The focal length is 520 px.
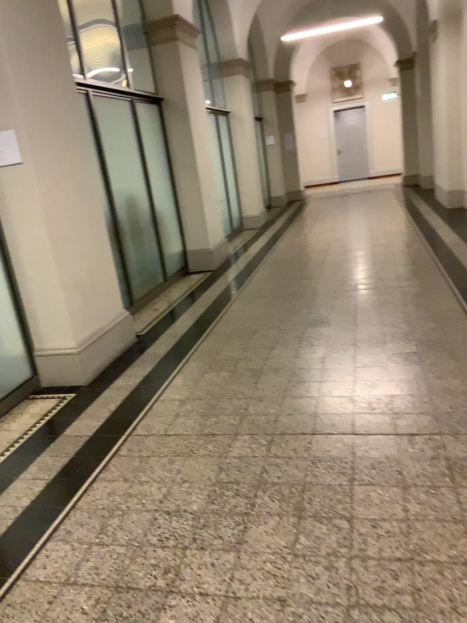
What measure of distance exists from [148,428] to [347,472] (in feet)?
3.84

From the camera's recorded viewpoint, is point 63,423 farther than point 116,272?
No

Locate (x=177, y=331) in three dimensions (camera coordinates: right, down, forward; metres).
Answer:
(-0.48, 0.23, 4.49)

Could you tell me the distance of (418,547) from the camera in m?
1.80

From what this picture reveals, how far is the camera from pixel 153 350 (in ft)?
13.5

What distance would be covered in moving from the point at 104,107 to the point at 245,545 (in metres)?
4.21

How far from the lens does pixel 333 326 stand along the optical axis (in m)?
4.09

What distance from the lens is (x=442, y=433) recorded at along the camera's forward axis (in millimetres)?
2467

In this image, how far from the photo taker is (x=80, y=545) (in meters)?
2.06

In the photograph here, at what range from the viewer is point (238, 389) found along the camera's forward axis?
3236mm

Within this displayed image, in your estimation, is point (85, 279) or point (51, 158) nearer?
point (51, 158)

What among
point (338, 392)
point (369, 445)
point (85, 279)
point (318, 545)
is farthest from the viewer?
point (85, 279)

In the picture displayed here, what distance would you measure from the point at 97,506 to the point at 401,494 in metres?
1.30

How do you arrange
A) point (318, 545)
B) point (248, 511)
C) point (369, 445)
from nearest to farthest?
point (318, 545) → point (248, 511) → point (369, 445)

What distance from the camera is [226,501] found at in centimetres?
219

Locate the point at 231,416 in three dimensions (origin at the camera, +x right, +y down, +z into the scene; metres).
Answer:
(-0.01, 0.63, 2.91)

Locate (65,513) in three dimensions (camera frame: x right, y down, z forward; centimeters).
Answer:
(-73, 91, 226)

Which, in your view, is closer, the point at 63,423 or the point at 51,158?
the point at 63,423

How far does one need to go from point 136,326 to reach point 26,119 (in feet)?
6.74

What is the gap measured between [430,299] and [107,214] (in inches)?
108

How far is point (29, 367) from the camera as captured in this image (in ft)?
12.3

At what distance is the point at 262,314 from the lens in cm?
466

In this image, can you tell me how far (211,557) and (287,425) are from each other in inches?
37.5
